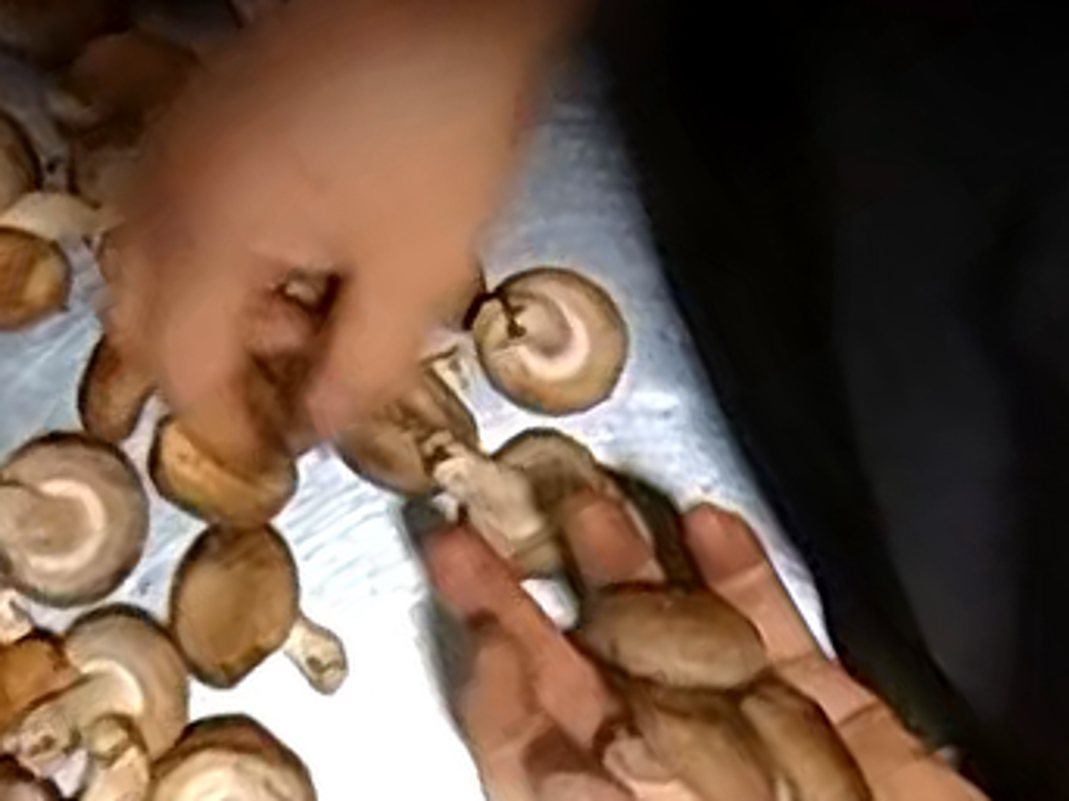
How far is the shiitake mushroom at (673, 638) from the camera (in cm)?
38.1
